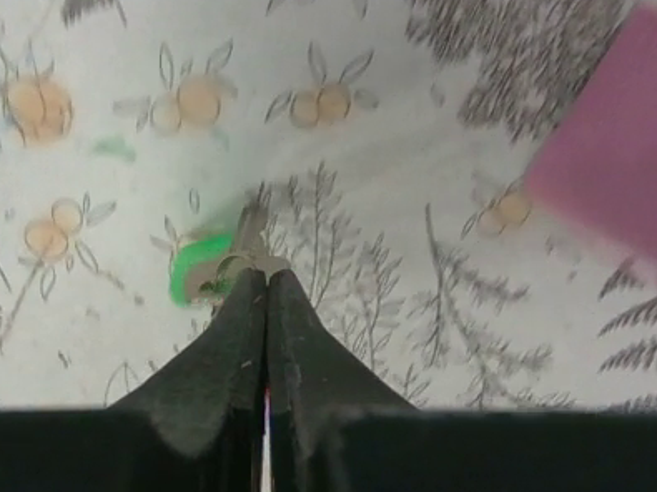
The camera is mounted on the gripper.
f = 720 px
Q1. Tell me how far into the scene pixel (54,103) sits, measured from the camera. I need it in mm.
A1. 190 mm

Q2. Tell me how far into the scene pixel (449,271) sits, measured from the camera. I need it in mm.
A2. 218 mm

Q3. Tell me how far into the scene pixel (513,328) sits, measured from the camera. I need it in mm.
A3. 227 mm

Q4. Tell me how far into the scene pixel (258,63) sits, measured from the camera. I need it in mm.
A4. 190 mm

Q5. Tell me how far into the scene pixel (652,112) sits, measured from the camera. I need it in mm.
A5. 172 mm

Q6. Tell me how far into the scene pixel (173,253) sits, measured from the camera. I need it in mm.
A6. 209 mm

